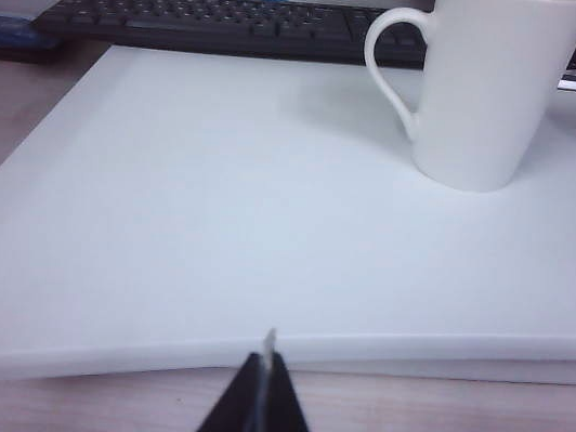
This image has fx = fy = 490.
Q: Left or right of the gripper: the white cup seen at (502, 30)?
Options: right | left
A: right
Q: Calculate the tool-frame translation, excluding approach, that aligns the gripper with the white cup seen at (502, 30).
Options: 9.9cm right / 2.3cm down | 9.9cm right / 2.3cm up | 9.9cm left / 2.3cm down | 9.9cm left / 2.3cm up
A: 9.9cm right / 2.3cm up
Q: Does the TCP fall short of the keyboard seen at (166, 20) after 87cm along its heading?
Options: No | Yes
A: No
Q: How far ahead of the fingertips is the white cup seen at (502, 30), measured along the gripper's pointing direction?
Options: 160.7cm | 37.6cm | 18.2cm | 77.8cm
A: 18.2cm
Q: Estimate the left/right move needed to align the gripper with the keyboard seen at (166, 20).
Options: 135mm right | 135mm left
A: 135mm left
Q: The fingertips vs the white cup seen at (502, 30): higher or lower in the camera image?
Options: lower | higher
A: lower
